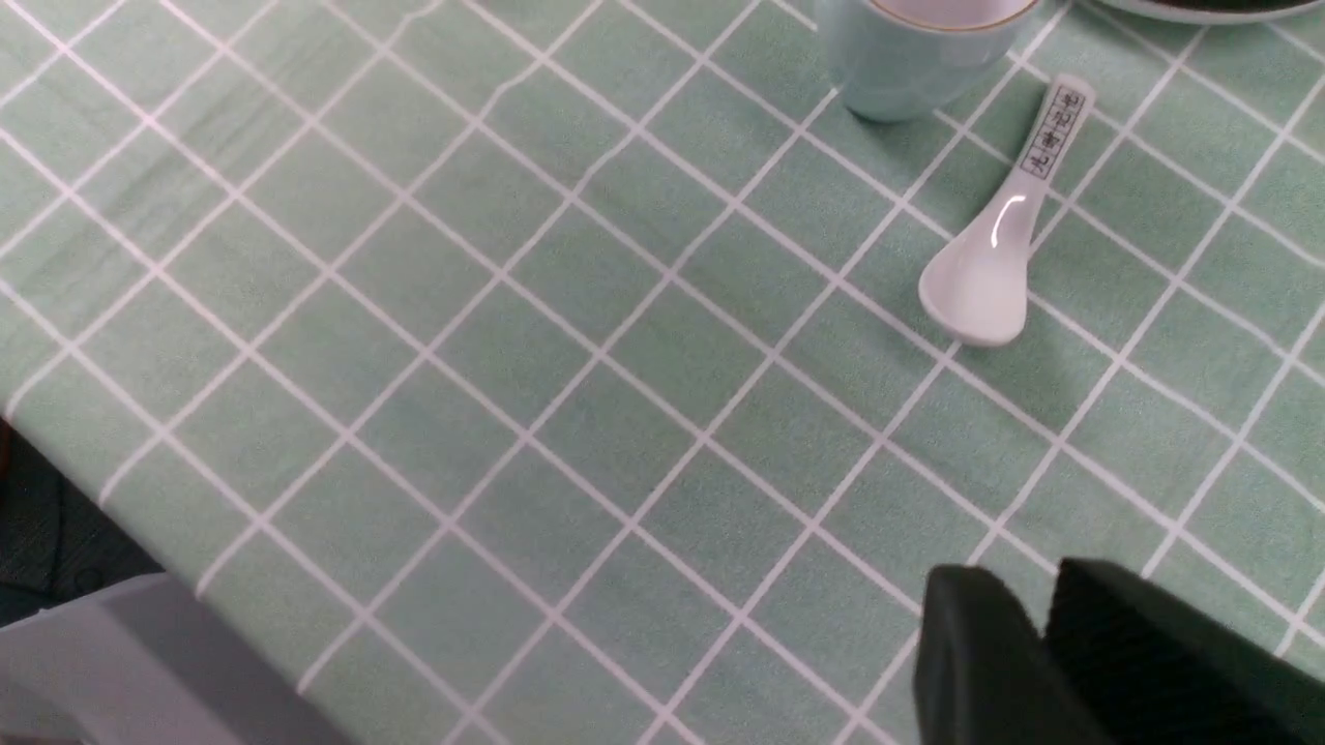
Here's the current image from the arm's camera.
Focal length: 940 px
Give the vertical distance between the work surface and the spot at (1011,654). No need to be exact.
About 23 cm

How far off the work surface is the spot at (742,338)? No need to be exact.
About 0 cm

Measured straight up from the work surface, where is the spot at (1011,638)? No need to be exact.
About 22 cm

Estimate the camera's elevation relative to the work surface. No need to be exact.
About 32 cm

